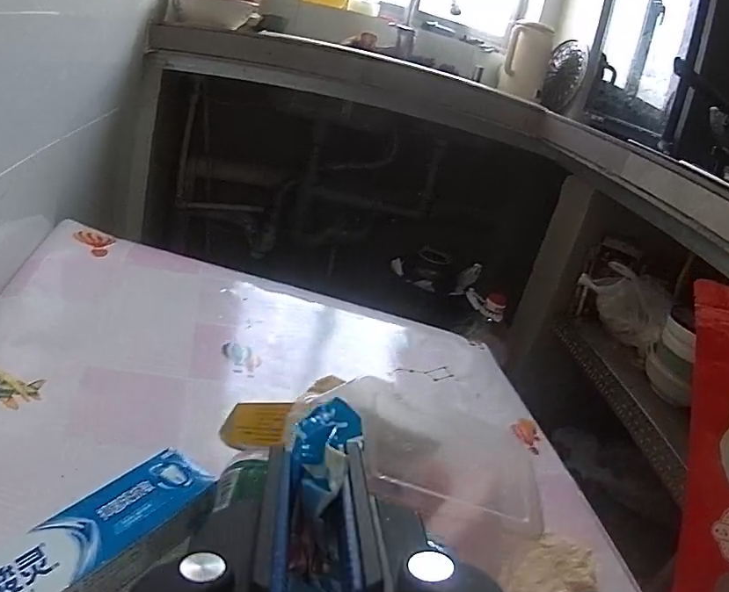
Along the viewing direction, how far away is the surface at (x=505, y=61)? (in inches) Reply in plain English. The distance from the camera to the surface at (x=505, y=61) is 62.0 inches.
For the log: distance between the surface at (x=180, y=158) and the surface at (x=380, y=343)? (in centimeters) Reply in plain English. distance from the surface at (x=180, y=158) to the surface at (x=380, y=343) is roughly 118.2 centimeters
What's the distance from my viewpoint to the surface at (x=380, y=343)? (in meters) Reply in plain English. The distance between the lens and the surface at (x=380, y=343) is 0.601 meters.
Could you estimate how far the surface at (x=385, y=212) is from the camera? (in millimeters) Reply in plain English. From the viewpoint of this photo, the surface at (x=385, y=212) is 1555 millimeters away.
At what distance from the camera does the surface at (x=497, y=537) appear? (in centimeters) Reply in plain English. From the viewpoint of this photo, the surface at (x=497, y=537) is 27.1 centimeters away.
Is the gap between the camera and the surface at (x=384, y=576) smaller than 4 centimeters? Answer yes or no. No
